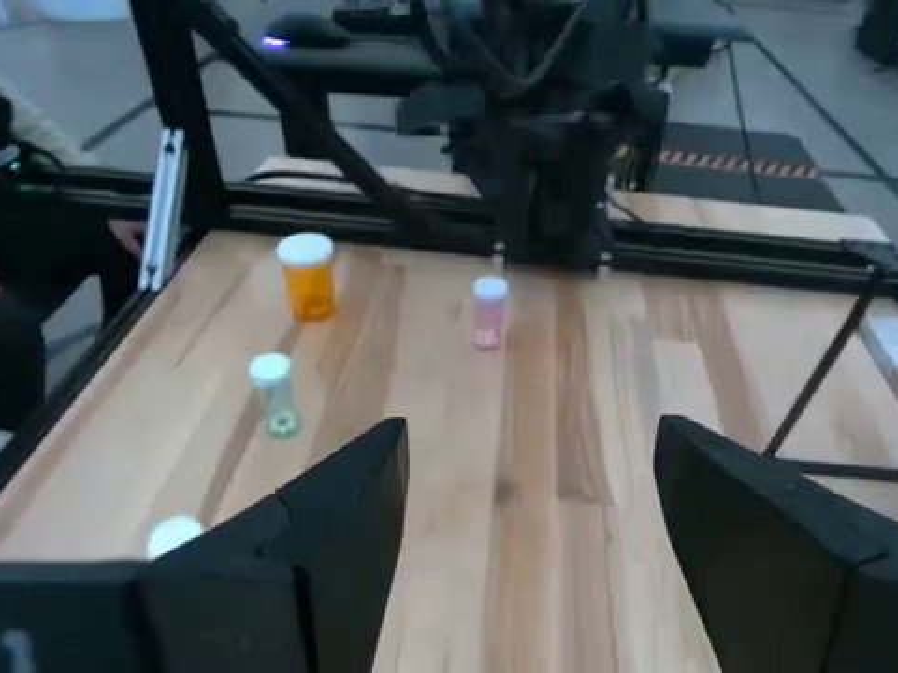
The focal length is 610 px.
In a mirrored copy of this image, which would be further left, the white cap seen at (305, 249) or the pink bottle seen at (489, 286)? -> the pink bottle
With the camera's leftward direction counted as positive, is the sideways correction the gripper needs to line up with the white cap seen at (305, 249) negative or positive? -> positive
